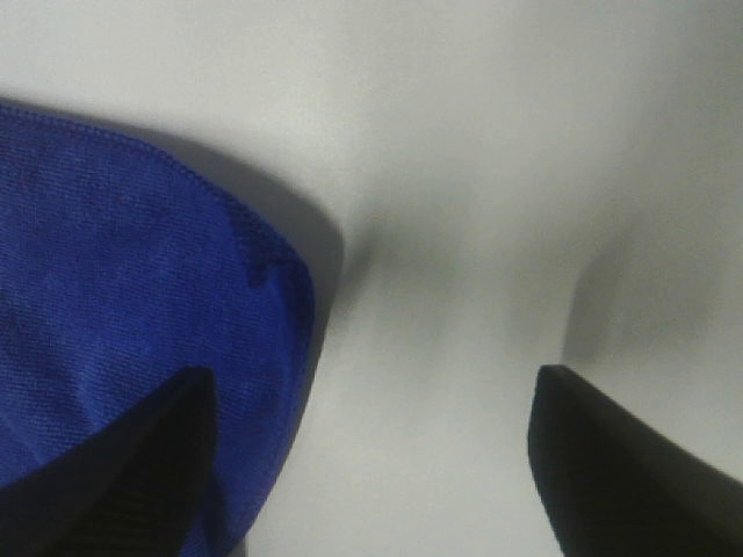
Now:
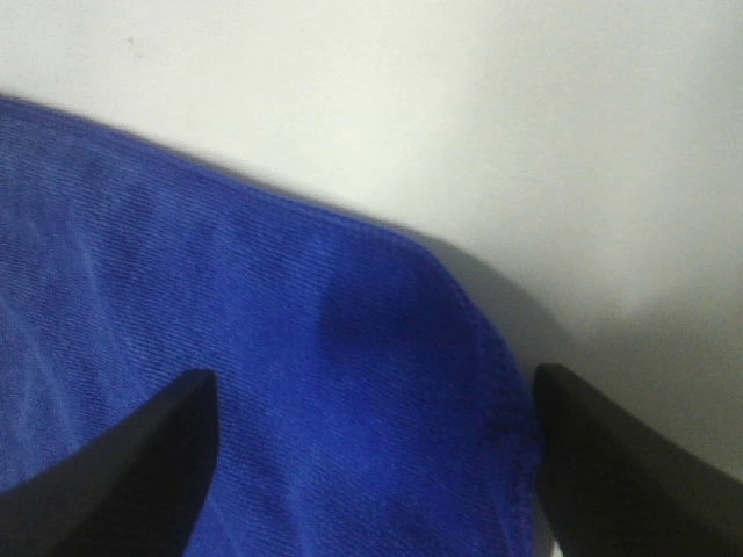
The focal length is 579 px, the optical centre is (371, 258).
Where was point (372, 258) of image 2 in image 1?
[122, 158]
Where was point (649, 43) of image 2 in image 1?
out of view
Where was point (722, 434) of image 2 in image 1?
[409, 262]
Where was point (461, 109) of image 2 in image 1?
[182, 15]
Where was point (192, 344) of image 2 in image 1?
out of view
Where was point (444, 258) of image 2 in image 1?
[188, 152]
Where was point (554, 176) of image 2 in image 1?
[266, 71]
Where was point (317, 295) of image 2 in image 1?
[78, 200]
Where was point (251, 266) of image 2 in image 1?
[8, 182]
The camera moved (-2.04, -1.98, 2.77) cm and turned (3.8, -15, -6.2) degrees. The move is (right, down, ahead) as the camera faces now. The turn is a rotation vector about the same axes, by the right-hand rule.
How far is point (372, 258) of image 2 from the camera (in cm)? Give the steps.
Match in image 1: (122, 158)
Lens distortion: small
With the camera's turn undone = (122, 158) rotated by (-3.8, 15, 6.2) degrees = (297, 186)
Shift in x = 297 − 372 = -75 px
Pixels from centre = 297 − 371 = -74 px
Depth = (focal length × move right − pixels from centre × move ahead) ÷ shift = (579 × (-2.04) − (-74) × 2.77) ÷ (-75) = (-1181.16 − (-204.98)) ÷ (-75) = -976.18 ÷ (-75) = 13.0 cm
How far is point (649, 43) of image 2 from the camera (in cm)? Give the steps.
Match in image 1: out of view, so can't triangulate
Depth ≈ 10.6 cm
